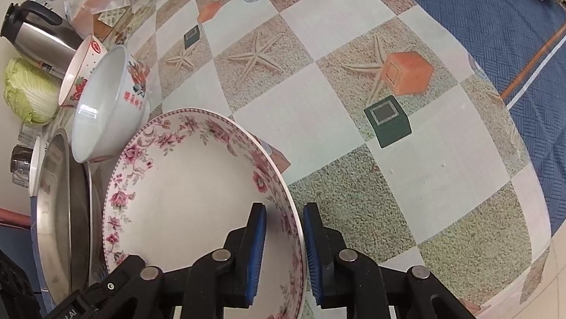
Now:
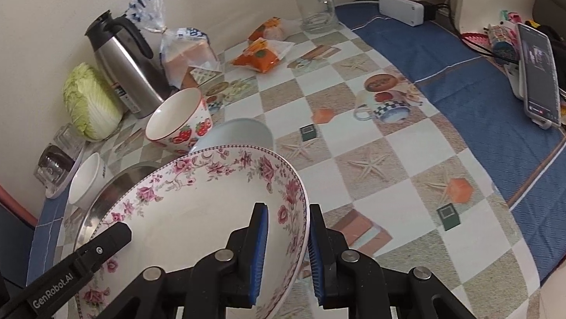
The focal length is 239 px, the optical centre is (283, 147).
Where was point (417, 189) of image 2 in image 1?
[328, 78]
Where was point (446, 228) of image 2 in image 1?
[383, 142]
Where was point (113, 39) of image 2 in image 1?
[25, 24]
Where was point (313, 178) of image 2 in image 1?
[192, 92]
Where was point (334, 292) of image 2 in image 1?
on the gripper
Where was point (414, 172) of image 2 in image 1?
[323, 52]
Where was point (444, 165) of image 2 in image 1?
[376, 33]
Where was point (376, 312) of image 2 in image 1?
on the gripper
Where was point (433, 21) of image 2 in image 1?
out of view
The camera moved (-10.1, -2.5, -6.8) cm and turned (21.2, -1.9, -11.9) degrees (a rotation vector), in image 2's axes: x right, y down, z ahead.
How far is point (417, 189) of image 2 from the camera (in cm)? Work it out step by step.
In image 1: (328, 78)
Lens distortion: too large to triangulate
Estimated depth ≈ 21.4 cm
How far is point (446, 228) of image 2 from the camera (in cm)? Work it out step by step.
In image 1: (383, 142)
Lens distortion: too large to triangulate
Estimated depth ≈ 17.8 cm
